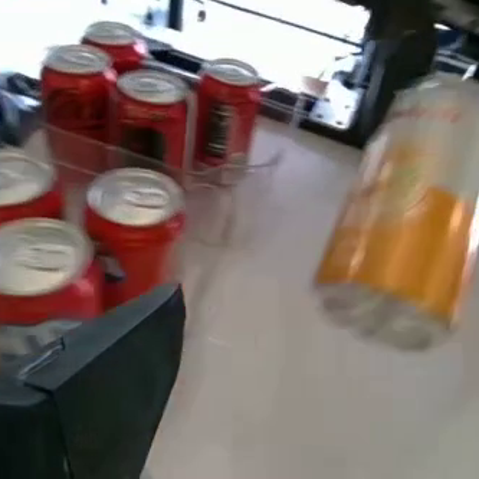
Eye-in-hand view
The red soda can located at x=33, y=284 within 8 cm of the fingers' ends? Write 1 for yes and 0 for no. 0
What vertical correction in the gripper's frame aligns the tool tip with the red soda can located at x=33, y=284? 5.3 cm down
